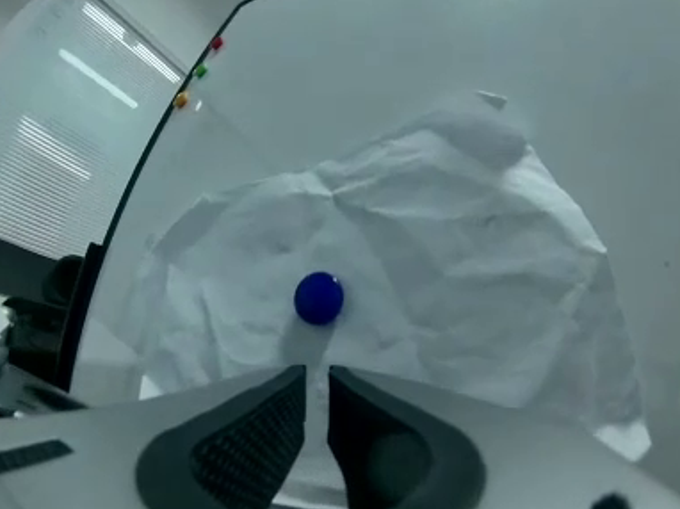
- For my depth test, please say which of the magnet and the paper is the farther object. Answer in a sentence.
- As for the magnet and the paper, the farther away is the magnet.
- Quick check: width of the magnet? Answer in a sentence.
- In reality, the magnet is 2.7 centimeters wide.
